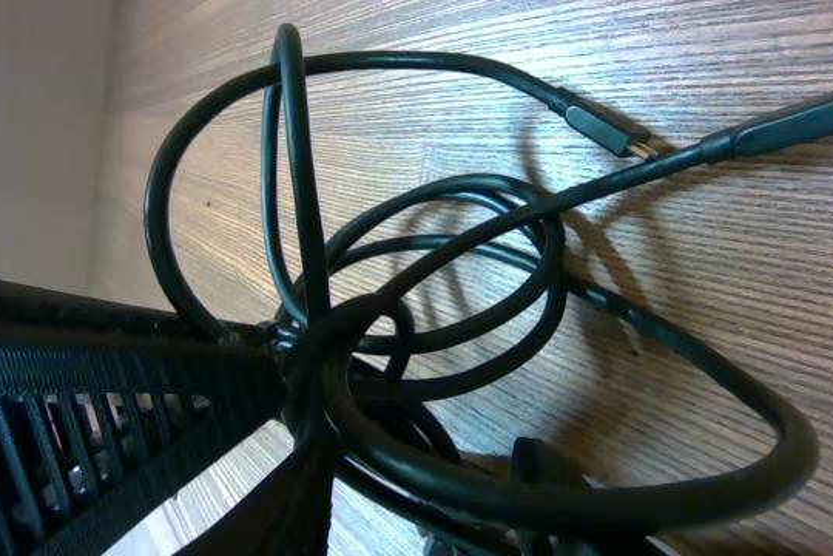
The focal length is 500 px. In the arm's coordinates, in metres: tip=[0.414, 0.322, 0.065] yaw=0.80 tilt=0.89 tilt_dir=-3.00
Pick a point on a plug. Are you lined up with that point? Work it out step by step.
Plug: at (822, 116)
Where the gripper would land, going straight down: (604, 408)
Gap right in the image ≈ 0.056 m
Gap up in the image ≈ 0.070 m
Image right, in the arm's axes = (cos(yaw), sin(yaw)) = (cos(0.80), sin(0.80)) = (0.697, 0.717)
Image up, in the arm's axes = (-sin(yaw), cos(yaw)) = (-0.717, 0.697)
Move = gap right × image right + gap up × image up = 0.056 × (0.697, 0.717) + 0.070 × (-0.717, 0.697) = (-0.011, 0.089) m
Goal = tip + move = (0.414, 0.322) + (-0.011, 0.089) = (0.403, 0.411) m
Distance to move = √((-0.011)² + 0.089²) = 0.090 m
Lined up (within 0.02 m)? 0.090 ≥ 0.02, so no
